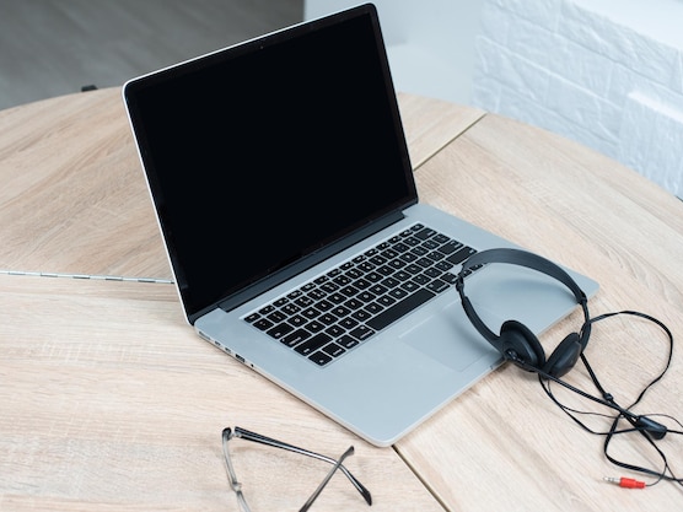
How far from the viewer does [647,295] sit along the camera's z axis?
3.45ft

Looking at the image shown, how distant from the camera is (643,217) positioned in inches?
47.0

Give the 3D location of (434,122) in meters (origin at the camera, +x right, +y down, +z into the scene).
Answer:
(0.15, -0.21, 1.42)

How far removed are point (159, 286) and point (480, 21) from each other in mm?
1484

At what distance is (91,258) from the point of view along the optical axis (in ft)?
3.58

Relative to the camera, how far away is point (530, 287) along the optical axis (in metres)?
1.03

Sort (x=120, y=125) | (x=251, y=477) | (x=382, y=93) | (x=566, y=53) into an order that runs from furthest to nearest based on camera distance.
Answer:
(x=566, y=53), (x=120, y=125), (x=382, y=93), (x=251, y=477)

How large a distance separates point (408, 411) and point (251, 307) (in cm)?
24

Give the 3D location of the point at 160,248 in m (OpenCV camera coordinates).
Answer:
(-0.23, -0.01, 1.12)

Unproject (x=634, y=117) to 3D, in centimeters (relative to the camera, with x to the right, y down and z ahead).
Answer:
(63, -30, 193)

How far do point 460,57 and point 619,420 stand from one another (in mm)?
1888

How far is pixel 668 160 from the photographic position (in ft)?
6.17

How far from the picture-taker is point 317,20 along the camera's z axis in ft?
3.52

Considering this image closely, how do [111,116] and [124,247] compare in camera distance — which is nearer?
[124,247]

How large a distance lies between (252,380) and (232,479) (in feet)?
0.49

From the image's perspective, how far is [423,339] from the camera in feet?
3.11

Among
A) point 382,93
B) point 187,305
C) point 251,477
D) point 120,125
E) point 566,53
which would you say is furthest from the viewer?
point 566,53

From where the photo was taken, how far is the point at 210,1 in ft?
12.4

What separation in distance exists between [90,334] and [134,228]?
0.23 metres

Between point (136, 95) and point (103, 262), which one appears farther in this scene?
point (103, 262)

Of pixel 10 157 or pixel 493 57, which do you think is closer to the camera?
pixel 10 157

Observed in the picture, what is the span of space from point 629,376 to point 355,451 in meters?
0.31

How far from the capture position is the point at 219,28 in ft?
11.6
